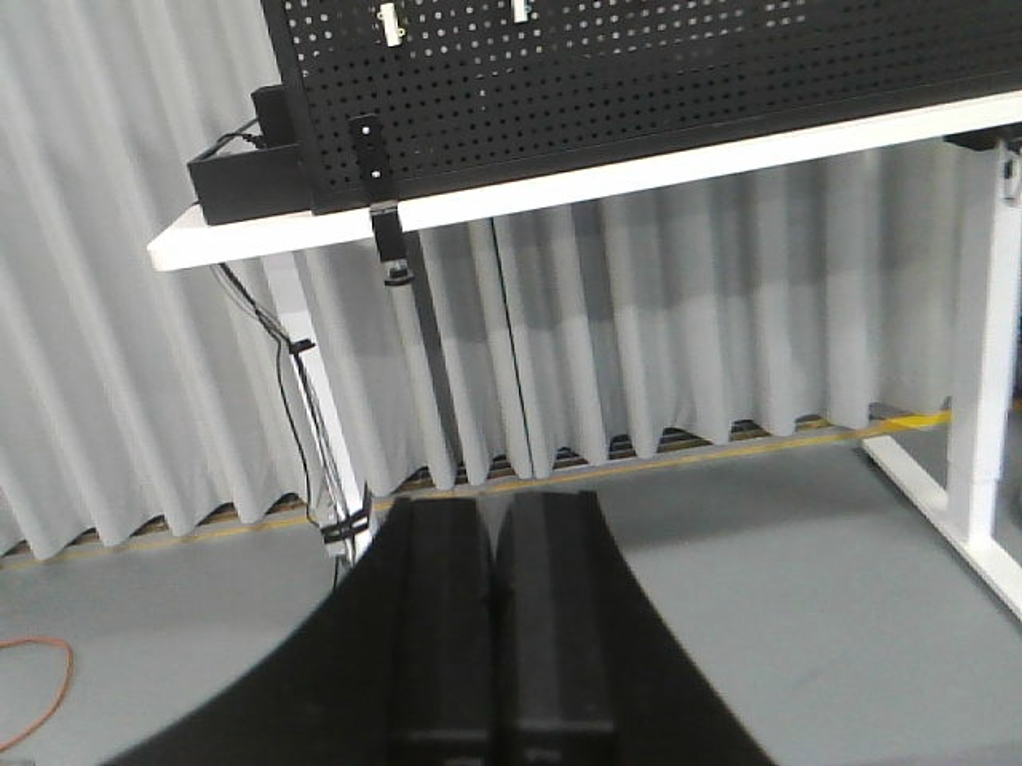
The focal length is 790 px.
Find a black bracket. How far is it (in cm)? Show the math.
Location: (368, 131)
Opposite edges: (362, 115), (402, 284)
Size in the image = sqrt((402 - 362)^2 + (284 - 115)^2) = 174 px
True size: about 18.1 cm
Distance = focal length * true size / size in the image = 790 * 18.1 / 174 = 82.2 cm
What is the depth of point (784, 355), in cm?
172.0
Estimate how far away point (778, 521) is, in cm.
156.1
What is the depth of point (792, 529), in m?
1.53
